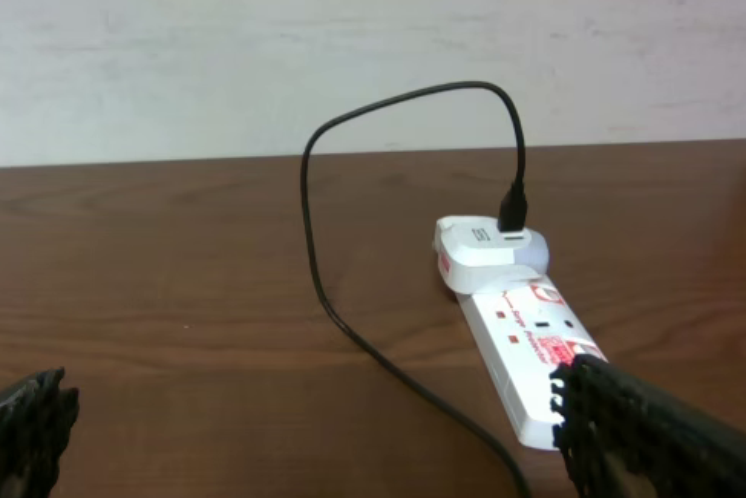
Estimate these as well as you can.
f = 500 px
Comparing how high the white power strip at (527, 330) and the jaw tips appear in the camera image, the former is higher.
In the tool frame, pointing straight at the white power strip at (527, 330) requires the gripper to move down.
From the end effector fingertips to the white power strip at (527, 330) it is 246 mm.
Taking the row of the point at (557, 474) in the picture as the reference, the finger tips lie above it.
